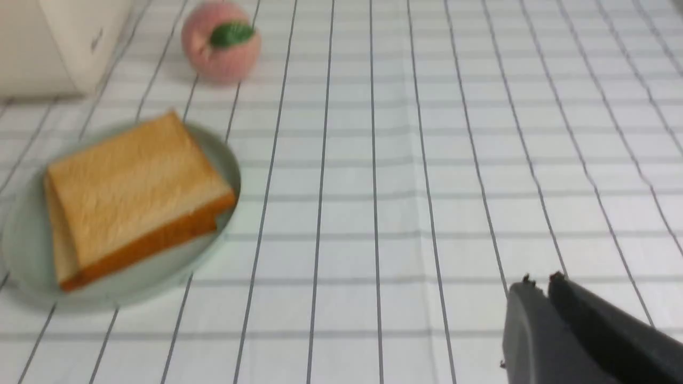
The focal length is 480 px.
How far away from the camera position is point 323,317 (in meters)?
0.346

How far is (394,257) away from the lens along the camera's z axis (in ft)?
1.240

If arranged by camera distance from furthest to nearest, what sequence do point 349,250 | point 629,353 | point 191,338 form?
point 349,250
point 191,338
point 629,353

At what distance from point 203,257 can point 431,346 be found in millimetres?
181

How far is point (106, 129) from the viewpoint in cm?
46.4

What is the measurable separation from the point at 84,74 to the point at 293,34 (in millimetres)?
238

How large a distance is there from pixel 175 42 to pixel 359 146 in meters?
0.291

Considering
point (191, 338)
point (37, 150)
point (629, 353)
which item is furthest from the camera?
point (37, 150)

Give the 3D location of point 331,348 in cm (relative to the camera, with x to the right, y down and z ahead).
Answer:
(-1.4, 10.0, 33.0)

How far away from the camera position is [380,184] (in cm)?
43.1

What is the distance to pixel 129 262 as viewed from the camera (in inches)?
14.55

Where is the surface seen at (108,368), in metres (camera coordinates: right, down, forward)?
(-0.162, 0.112, 0.325)

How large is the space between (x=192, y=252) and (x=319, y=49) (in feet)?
0.997

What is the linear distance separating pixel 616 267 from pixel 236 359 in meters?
0.284

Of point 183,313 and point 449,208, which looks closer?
point 183,313

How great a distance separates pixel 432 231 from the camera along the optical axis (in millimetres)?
394

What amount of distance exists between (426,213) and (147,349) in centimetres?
23.4

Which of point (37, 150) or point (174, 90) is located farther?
point (174, 90)

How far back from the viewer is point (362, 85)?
0.527 m

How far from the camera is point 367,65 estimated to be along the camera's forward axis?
0.549 m

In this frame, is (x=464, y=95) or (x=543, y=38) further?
(x=543, y=38)

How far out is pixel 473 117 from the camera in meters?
0.486

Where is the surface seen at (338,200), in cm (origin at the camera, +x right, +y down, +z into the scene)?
(-1.2, 0.0, 41.8)
